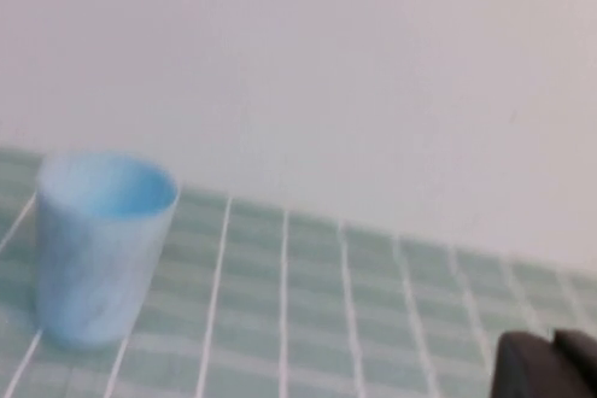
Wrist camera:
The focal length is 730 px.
Query: For a two-finger grasp, how wide is the cup at (105, 203), in cm? Round it.
Result: 6
Query: Determine the length of the cup at (105, 203). Use cm. Round it.
Result: 11
Query: Compute the depth of the cup at (105, 203) in camera coordinates. Use cm. Round it.
Result: 41
